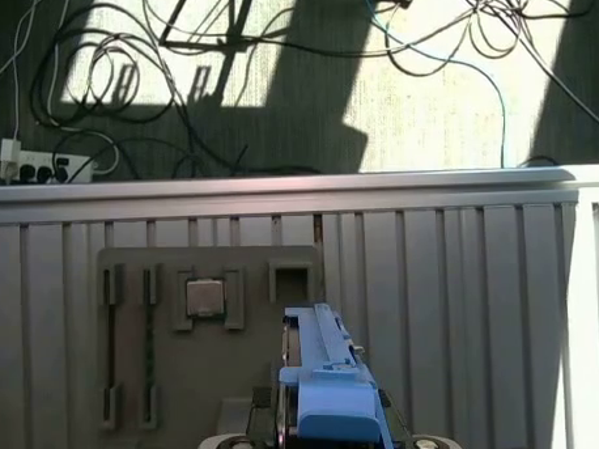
Please report the distance between the lens and the disk near (x=325, y=390). In inches, please.
=> 4.9 in
Depth of the floor near (x=318, y=96) from the viewer? In inches, please.
=> 53.5 in
How far is the grey fixture plate near (x=200, y=338) from where the picture was taken? In inches, please.
=> 19.0 in
Is the surface at (x=591, y=107) nearer the camera than the ribbed metal table near (x=461, y=320), or is it the reverse?
=> The ribbed metal table near (x=461, y=320)
Need depth of the surface at (x=141, y=342) from the camera. In inches, please.
=> 18.7 in
